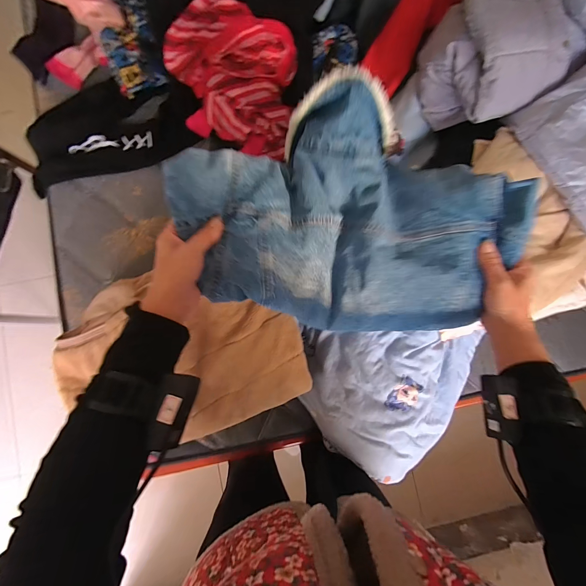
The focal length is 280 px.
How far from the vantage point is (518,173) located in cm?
56.6

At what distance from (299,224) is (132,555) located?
1490 mm

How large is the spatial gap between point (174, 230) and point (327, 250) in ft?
0.64

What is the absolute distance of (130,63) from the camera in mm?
731

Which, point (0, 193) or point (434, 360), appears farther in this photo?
point (0, 193)

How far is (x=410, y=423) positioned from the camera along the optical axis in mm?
638

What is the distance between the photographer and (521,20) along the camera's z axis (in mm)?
542

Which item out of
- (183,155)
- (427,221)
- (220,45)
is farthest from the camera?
(220,45)

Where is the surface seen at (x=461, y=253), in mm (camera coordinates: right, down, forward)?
(227, -53, 382)

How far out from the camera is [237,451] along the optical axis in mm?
769

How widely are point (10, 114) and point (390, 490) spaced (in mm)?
2432

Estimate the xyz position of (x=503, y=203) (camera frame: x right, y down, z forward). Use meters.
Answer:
(0.287, -0.121, 0.385)

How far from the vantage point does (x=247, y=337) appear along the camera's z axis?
586 millimetres

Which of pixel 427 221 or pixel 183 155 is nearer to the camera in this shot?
pixel 183 155

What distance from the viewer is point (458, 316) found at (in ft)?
1.31

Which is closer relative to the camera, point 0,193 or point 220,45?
point 220,45

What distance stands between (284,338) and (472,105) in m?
0.64

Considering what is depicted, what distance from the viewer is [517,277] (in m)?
0.38

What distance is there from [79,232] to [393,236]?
0.81m

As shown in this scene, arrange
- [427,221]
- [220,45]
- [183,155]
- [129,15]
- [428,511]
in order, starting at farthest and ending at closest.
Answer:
[428,511], [129,15], [220,45], [427,221], [183,155]

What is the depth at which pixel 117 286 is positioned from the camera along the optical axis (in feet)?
1.90

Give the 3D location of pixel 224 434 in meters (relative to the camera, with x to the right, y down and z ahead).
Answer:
(-0.179, 0.367, 0.737)

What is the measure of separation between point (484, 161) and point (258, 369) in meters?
0.66
